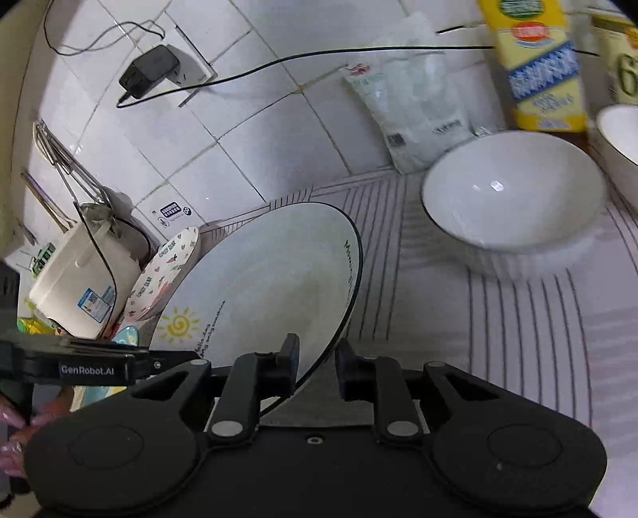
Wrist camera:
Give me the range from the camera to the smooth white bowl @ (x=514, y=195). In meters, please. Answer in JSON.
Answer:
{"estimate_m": 0.170}
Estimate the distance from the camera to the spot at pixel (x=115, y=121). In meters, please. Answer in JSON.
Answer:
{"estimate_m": 0.361}
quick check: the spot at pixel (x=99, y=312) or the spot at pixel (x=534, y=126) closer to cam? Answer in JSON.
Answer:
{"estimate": "spot at pixel (x=534, y=126)"}
